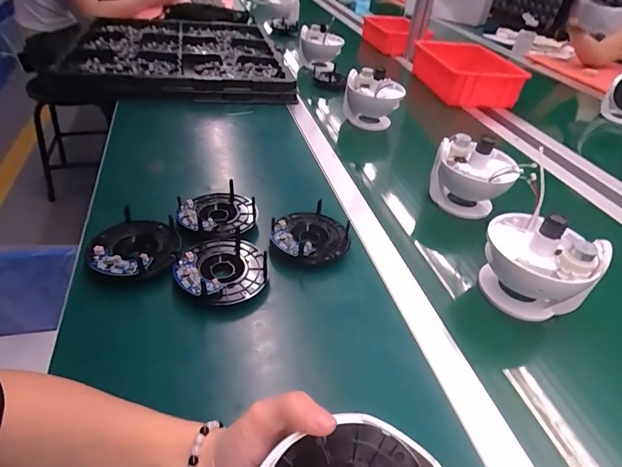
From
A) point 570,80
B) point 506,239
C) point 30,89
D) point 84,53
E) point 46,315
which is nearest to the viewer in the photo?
point 506,239

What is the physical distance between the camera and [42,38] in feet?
4.293

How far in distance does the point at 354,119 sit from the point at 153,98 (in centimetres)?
41.9

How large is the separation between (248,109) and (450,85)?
1.572ft

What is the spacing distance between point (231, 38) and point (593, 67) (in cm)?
116.1

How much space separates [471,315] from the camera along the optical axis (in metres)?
0.540

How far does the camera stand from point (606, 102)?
105.3cm

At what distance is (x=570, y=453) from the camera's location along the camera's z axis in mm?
347

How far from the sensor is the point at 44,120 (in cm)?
152.2

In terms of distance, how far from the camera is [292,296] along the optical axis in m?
0.459

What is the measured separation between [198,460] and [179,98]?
74.5 cm

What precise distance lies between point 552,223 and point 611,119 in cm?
85.4

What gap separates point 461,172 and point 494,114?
524 millimetres

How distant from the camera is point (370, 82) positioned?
2.798 ft

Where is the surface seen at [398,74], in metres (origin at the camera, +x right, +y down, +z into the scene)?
(0.294, -0.533, 1.343)

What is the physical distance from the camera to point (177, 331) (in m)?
0.403

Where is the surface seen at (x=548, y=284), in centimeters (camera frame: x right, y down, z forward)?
(24.7, 5.3, 41.6)

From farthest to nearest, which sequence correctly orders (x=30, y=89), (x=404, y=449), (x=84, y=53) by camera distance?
(x=30, y=89) > (x=84, y=53) > (x=404, y=449)

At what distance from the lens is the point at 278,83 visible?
2.885ft

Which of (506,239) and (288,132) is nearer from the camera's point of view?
(506,239)

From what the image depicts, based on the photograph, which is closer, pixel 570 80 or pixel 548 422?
pixel 548 422

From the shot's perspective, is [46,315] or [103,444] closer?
[103,444]

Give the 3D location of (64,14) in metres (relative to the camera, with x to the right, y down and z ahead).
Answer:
(-0.850, -0.752, 1.381)
